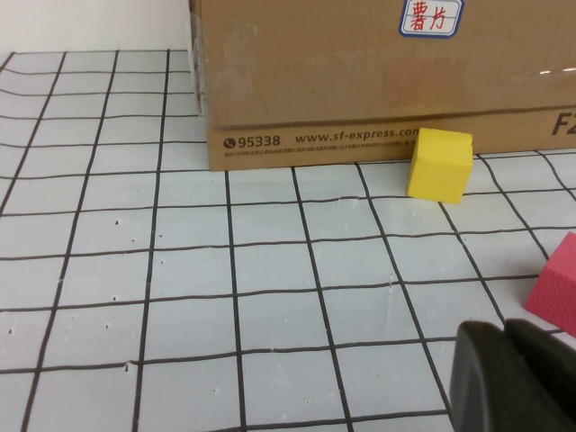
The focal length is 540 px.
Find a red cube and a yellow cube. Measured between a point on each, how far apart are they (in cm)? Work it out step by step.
Red cube: at (557, 286), depth ~ 28.4 cm
Yellow cube: at (440, 164), depth ~ 35.5 cm
Offset across the image ~ 8.2 cm
Depth offset = 35.5 - 28.4 = 7.1 cm
Straight-line distance = sqrt(offset across the image**2 + depth offset**2) = sqrt(8.2**2 + 7.1**2) = 10.8 cm
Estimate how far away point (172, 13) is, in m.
0.52
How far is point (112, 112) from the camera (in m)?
0.45
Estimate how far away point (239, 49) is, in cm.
32.6
